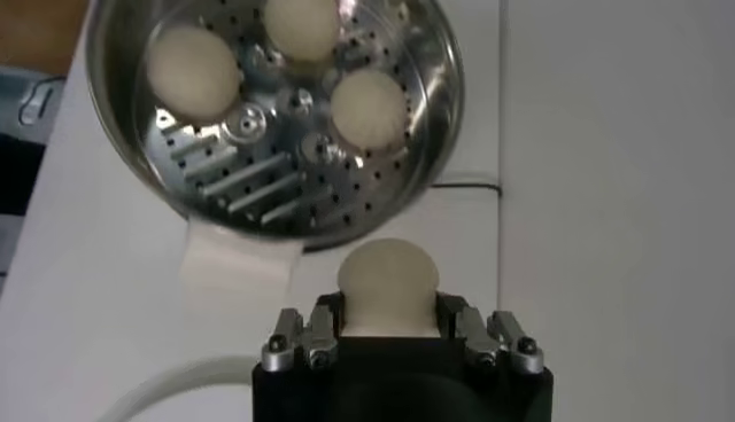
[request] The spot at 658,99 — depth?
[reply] 14.2 inches.
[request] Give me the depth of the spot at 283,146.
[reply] 15.4 inches.
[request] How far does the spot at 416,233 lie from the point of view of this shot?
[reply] 21.5 inches.
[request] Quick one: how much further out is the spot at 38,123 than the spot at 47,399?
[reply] 19.9 inches.
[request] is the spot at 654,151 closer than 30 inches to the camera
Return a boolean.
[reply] True
